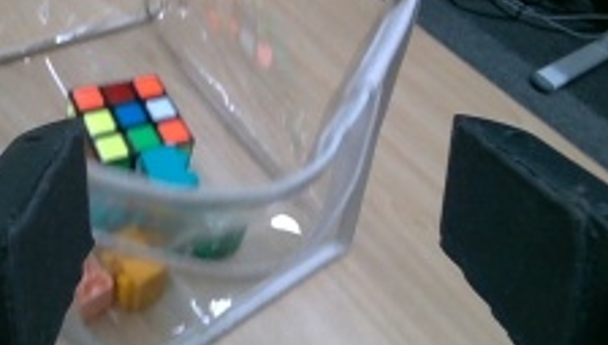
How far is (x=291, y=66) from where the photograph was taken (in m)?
0.473

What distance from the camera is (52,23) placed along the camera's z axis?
1.387 feet

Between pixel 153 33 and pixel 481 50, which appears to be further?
pixel 481 50

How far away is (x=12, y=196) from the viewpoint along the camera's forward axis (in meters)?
0.067

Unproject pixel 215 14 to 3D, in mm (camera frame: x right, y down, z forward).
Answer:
(-74, -132, 482)

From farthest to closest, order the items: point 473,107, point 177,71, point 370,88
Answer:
point 473,107 > point 177,71 > point 370,88

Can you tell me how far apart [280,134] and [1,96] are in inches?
7.63

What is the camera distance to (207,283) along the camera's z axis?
335 millimetres

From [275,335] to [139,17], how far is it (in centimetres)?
26.8

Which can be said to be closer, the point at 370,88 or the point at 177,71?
the point at 370,88

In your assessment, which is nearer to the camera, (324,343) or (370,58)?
(370,58)

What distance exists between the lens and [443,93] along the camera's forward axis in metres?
0.510

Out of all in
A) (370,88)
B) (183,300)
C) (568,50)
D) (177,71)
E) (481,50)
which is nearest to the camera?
(370,88)

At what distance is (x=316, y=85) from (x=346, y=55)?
54 mm

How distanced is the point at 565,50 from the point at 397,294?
1.740 m

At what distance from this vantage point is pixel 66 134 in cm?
8.3

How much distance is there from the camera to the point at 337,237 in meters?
0.373

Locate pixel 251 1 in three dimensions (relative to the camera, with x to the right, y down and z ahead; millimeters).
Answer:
(-47, -151, 511)

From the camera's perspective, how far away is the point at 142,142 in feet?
1.014

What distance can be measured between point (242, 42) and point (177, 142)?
0.179 metres

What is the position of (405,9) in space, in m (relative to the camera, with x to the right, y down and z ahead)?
(0.032, -0.053, 0.195)

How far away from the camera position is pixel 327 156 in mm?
157

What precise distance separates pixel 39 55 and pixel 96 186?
12.57 inches
